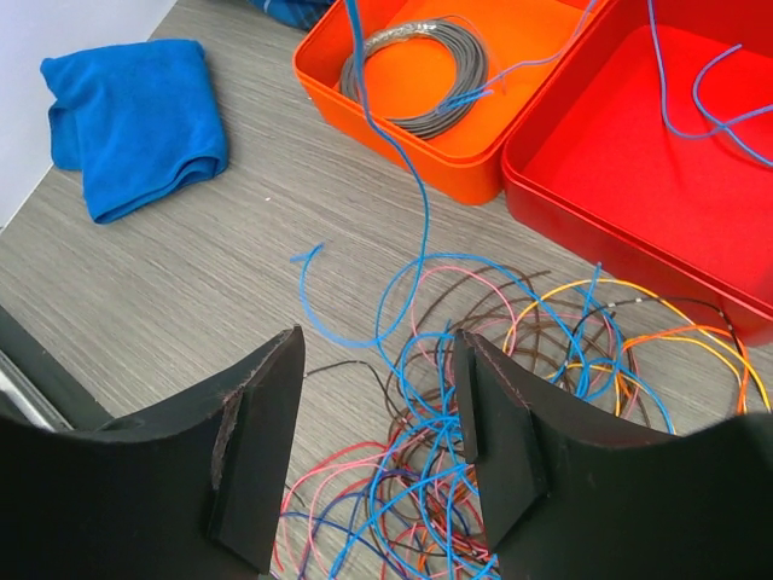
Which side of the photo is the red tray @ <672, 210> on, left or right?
right
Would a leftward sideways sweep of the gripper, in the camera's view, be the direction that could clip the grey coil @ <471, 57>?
no
